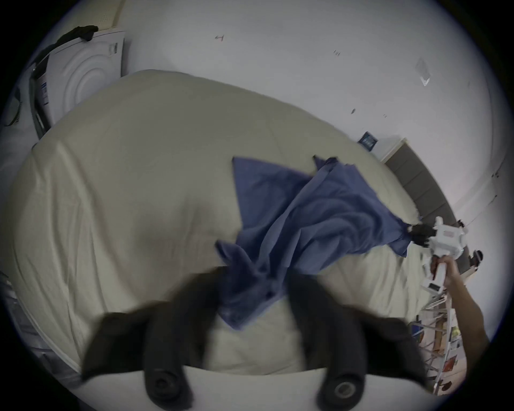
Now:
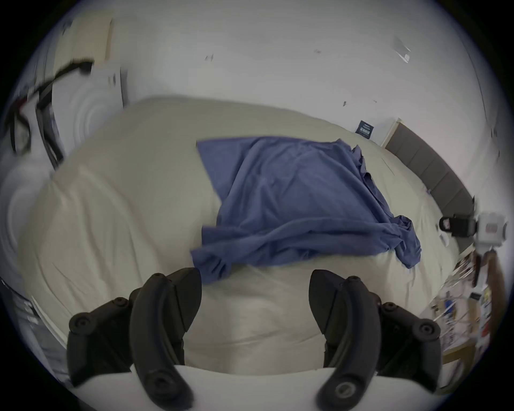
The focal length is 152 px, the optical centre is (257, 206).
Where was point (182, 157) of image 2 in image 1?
[161, 145]
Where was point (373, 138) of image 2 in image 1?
[374, 151]
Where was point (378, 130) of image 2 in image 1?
[381, 145]
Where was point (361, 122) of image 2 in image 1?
[366, 133]
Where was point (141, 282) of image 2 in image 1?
[102, 296]
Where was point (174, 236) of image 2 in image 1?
[135, 248]
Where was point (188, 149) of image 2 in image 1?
[171, 135]
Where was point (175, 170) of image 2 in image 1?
[150, 161]
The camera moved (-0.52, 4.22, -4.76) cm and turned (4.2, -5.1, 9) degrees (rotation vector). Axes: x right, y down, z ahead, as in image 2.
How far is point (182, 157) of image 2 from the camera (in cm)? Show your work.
In image 1: (161, 145)
Lens distortion: too large to triangulate
Depth by eye ≈ 31.5 cm
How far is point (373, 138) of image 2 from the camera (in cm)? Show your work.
In image 1: (374, 151)
Lens distortion: too large to triangulate
Depth by eye ≈ 104.2 cm
